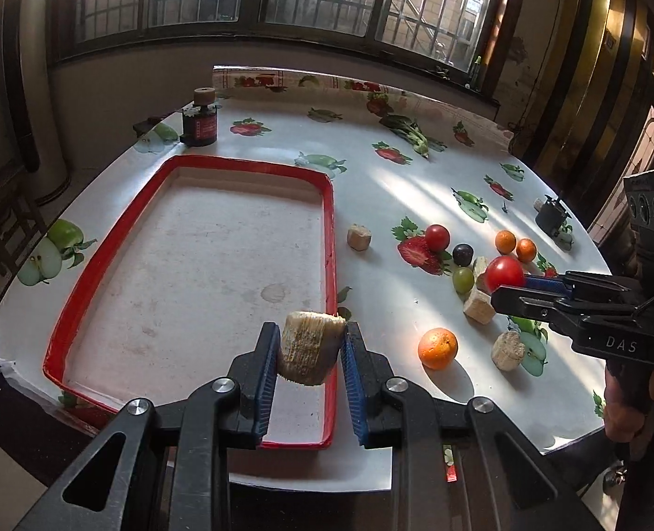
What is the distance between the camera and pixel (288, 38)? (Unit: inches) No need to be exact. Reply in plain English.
In this image, the depth of pixel (288, 38) is roughly 41 in.
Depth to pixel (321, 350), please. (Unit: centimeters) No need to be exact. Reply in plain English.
Looking through the camera, pixel (321, 350) is about 10 cm away.
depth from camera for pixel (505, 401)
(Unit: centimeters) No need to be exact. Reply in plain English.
Pixel (505, 401) is at a depth of 21 cm.
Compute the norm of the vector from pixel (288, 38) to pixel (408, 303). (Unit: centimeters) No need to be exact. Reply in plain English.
Straight-line distance, pixel (288, 38) to pixel (408, 303): 138 cm.
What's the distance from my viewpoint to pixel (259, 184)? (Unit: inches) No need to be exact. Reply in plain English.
The camera sees pixel (259, 184) at a depth of 14 in.
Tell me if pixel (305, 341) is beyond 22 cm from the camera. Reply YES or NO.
NO
